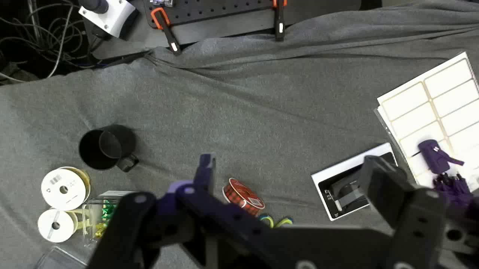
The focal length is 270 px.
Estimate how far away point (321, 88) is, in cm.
62.7
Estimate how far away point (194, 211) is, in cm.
10.3
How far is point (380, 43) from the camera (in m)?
0.612
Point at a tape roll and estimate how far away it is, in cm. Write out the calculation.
Location: (64, 188)
Opposite edges: (54, 170), (73, 209)
Size in pixels = √((73 − 54)² + (209 − 170)²) = 43 px
Physical size ≈ 10.0 cm
Depth = focal length × physical size / size in pixels = 270 × 10.0 / 43 = 62.8 cm
